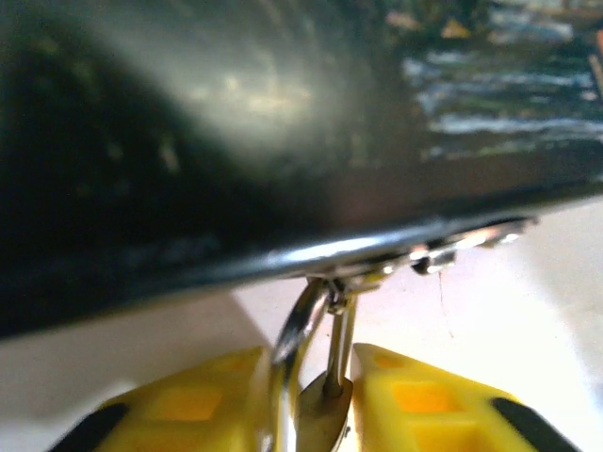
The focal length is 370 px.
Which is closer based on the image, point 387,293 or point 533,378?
point 387,293

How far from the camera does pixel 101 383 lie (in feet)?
0.282

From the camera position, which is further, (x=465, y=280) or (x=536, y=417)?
(x=465, y=280)

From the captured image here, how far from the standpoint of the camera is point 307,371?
0.354ft

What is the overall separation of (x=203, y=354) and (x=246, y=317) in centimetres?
1.5

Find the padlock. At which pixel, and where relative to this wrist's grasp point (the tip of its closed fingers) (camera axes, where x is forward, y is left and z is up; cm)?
[325,418], offset (-1.1, -0.4, -0.9)

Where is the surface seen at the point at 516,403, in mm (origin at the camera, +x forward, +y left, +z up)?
(63, -37, -30)

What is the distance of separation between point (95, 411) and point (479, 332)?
5.08 inches

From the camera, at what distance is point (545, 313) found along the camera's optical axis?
0.159m

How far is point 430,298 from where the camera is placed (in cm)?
13.2

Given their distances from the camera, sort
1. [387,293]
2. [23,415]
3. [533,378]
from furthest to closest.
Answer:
[533,378]
[387,293]
[23,415]

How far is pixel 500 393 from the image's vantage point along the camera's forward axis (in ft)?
0.217

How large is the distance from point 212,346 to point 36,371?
0.039m

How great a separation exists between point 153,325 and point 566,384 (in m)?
0.170

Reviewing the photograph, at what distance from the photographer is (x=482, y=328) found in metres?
0.141

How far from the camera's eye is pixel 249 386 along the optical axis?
0.230ft

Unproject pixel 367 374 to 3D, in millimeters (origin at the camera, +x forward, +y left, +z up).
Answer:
(73, -13, -30)

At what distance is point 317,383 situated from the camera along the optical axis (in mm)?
94
